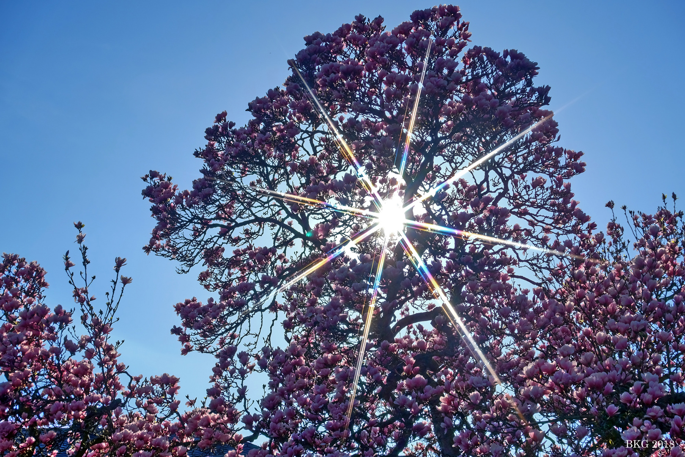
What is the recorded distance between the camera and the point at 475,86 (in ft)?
25.0

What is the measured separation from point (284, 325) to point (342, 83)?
4588mm

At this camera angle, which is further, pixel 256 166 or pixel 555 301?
pixel 256 166

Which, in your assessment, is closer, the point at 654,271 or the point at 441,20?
the point at 654,271

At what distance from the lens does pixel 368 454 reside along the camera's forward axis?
5.39 meters

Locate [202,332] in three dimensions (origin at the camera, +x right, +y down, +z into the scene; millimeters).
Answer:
(-2553, 1904, 7723)

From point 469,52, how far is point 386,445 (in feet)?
22.3

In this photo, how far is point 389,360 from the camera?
6.19 m

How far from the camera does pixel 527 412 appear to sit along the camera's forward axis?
414 centimetres

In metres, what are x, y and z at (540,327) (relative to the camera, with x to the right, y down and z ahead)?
(2.54, 1.27, 5.43)

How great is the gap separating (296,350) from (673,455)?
14.8ft

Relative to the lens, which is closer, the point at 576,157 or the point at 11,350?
the point at 11,350

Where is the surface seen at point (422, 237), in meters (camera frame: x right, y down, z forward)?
(1.39, 0.16, 7.39)

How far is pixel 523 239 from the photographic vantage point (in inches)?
307

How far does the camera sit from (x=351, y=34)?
28.0 ft

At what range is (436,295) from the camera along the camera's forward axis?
274 inches

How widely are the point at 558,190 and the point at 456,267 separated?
298 centimetres

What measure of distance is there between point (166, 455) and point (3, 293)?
4604 mm

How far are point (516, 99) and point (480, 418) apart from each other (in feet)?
18.4

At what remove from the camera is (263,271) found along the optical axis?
8.59 m

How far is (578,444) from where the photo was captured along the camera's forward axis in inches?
159
